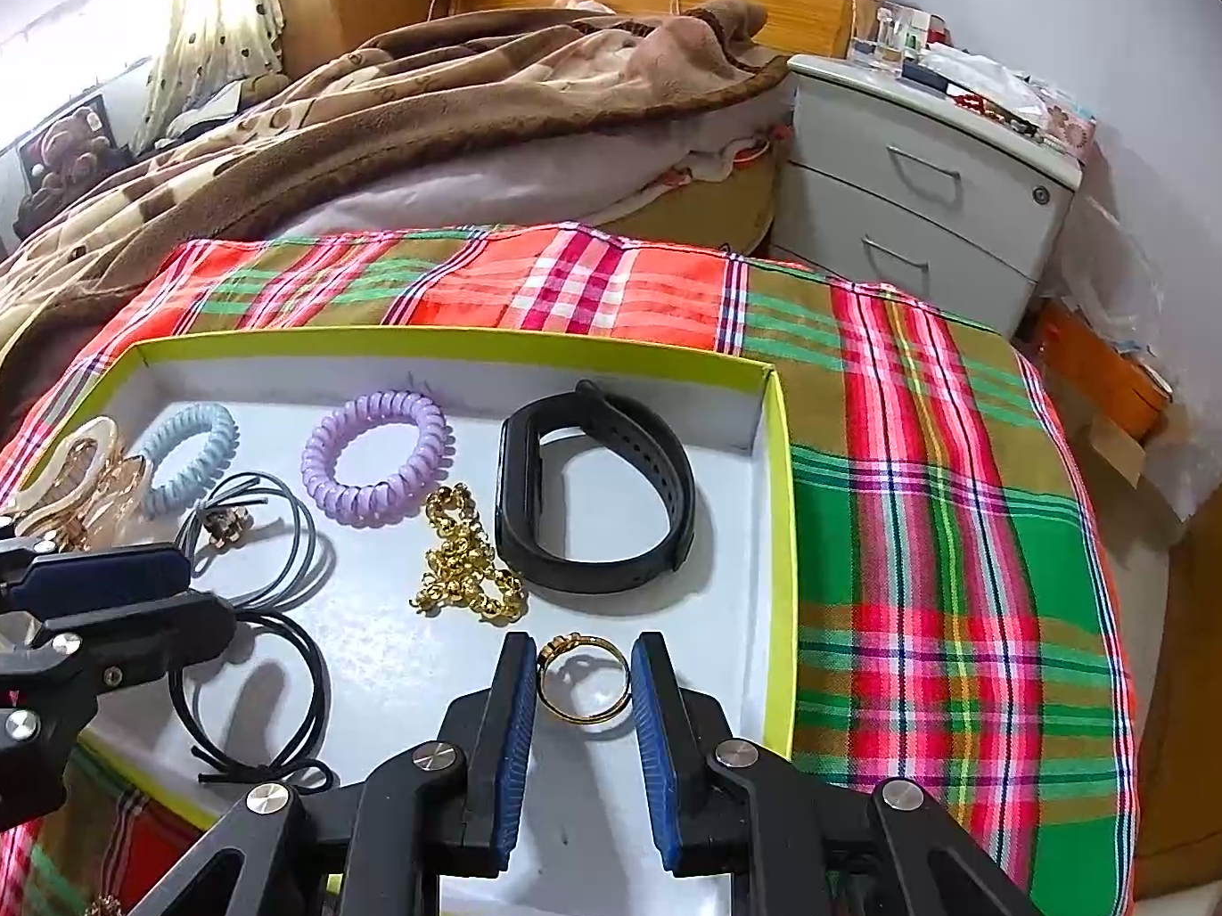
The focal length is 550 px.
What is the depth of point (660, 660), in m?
0.107
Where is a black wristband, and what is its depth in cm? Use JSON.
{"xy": [615, 420], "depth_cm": 16.0}
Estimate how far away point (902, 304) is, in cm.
22.6
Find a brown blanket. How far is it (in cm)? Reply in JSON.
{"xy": [437, 114], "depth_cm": 43.0}
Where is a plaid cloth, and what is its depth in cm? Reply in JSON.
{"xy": [962, 657], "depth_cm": 12.5}
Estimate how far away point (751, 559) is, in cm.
14.6
